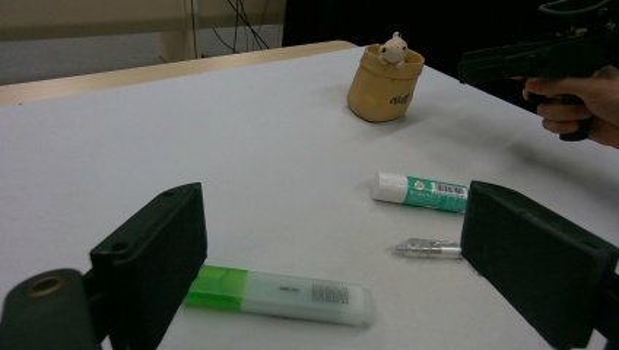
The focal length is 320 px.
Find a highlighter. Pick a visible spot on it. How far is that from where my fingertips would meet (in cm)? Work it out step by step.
Where the fingertips would meet: at (336, 196), depth ≈ 11.4 cm
Highlighter: at (282, 292), depth ≈ 19.5 cm
Forward = object depth − fingertip depth = 19.5 − 11.4 = 8.1 cm
Right of the fingertips ≈ -2.6 cm
Down from the fingertips ≈ 6.5 cm
Straight-line distance = √(forward² + right² + down²) = √(8.1² + (-2.6)² + 6.5²) = 10.7 cm
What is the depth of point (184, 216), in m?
0.08
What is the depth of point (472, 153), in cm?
38.3
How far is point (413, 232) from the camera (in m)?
0.27
